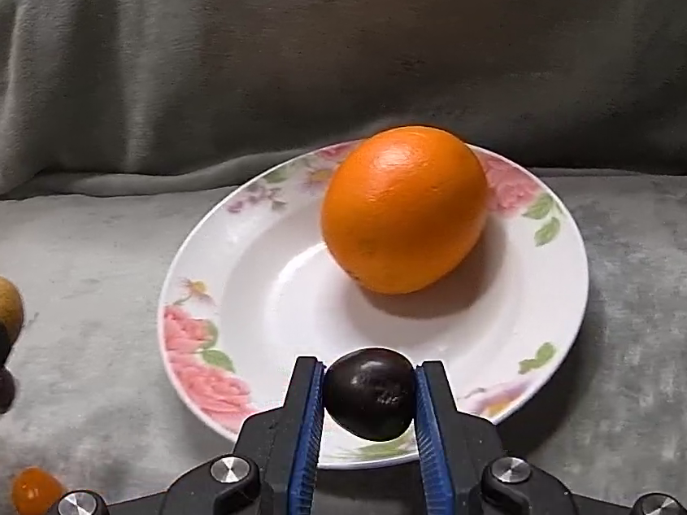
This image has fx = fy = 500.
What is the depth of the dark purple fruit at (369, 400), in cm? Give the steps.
Actual size ~ 2.2 cm
Edge pixels: (369, 348), (369, 440)
Apparent size = 440 - 348 = 92 px
Depth = focal length * actual size / apparent size = 500 * 2.2 / 92 = 12.0 cm
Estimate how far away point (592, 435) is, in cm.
15.8
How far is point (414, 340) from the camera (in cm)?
20.3
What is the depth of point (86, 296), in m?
0.265
